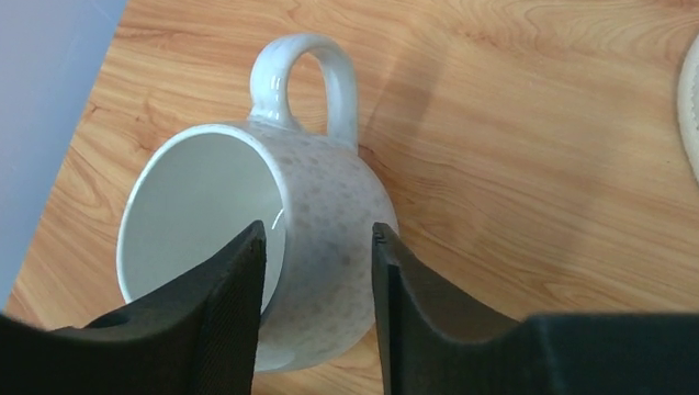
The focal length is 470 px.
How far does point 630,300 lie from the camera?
0.163m

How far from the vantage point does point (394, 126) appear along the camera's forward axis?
0.225 m

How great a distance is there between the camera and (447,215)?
0.667 feet

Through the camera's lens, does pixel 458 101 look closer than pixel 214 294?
No

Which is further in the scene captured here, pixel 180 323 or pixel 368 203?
pixel 368 203

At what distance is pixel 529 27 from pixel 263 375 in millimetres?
205

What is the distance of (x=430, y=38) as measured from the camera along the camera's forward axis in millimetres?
224

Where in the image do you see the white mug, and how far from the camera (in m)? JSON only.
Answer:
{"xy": [329, 189], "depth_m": 0.150}

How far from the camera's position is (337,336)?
16.1 cm

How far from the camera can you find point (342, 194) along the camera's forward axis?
0.154 m

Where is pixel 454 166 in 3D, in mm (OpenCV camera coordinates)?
(46, -14, 206)

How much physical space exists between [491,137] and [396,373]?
134 mm

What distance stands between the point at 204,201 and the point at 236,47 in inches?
5.98

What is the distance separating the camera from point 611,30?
181mm

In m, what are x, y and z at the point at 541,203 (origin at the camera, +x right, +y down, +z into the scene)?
(0.074, 0.002, 0.184)

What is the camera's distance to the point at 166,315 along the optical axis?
77 millimetres

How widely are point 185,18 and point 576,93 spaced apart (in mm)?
276

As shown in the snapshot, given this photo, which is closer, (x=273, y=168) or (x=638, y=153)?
(x=273, y=168)

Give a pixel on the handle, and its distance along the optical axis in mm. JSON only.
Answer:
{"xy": [305, 72], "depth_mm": 264}
